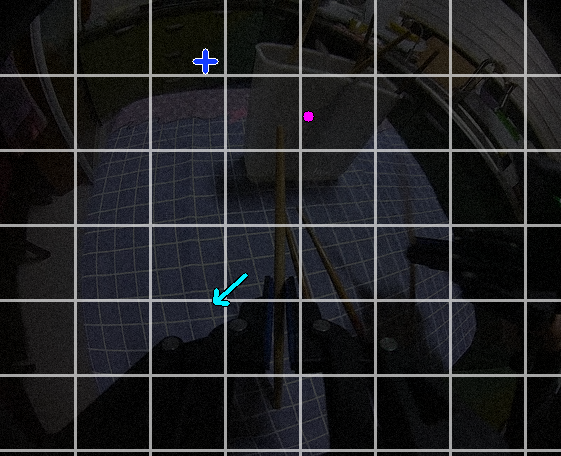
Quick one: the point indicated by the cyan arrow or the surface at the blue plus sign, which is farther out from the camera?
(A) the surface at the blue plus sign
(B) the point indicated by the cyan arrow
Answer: A
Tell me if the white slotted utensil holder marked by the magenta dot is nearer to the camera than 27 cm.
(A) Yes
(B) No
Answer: A
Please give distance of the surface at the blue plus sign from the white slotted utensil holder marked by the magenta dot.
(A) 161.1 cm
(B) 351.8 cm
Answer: A
